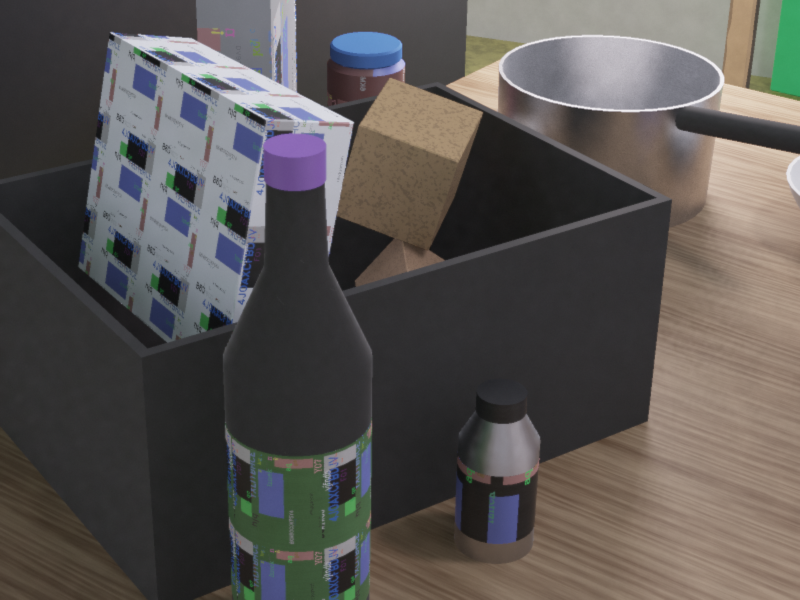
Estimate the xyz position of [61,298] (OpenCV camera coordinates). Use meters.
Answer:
(-0.195, -0.001, 0.904)

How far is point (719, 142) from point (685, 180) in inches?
8.37

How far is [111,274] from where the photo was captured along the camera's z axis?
1.007 metres

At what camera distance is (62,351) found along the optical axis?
0.927 m

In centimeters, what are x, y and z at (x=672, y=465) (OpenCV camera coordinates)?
(18.2, 11.1, 104.8)

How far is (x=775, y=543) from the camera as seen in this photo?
3.193ft

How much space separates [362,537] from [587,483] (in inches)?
9.64

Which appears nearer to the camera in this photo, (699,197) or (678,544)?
(678,544)

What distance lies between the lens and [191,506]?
0.885m

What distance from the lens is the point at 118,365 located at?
85.5cm

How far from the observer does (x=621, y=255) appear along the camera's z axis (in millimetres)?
1010

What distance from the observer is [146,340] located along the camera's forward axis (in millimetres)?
1136

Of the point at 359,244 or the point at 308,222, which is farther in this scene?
the point at 359,244

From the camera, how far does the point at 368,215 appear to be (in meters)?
1.069

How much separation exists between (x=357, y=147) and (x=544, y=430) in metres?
0.225

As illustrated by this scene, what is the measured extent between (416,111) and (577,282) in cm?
17.1
